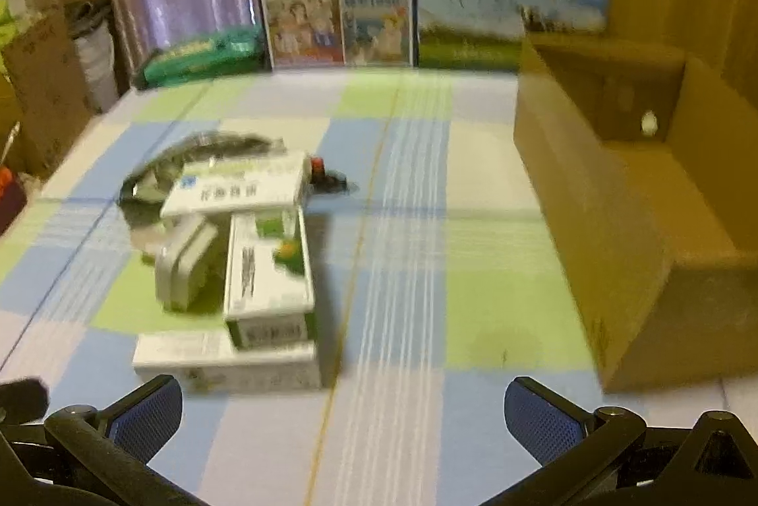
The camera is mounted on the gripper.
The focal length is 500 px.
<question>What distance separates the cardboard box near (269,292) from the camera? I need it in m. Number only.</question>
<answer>0.309</answer>
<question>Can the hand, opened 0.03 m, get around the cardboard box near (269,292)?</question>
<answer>no</answer>
